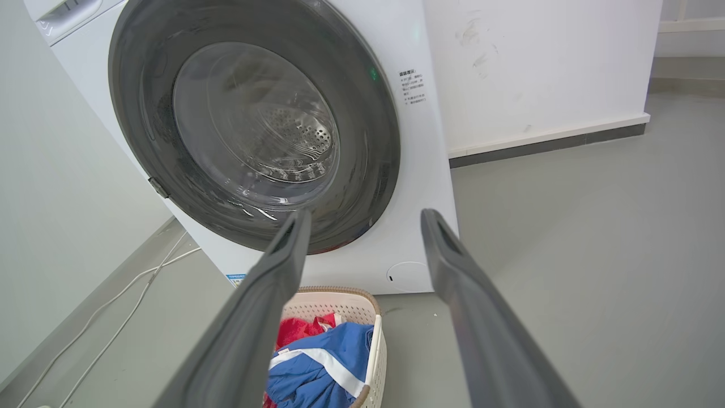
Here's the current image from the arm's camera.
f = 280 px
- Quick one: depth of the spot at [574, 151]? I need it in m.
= 0.950
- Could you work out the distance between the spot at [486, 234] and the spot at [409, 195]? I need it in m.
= 0.410
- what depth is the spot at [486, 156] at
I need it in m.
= 1.042
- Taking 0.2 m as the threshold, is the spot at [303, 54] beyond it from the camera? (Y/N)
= Y
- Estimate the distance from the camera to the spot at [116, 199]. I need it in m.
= 1.139
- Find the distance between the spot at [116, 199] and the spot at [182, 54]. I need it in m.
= 1.064
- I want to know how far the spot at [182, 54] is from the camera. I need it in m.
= 0.413
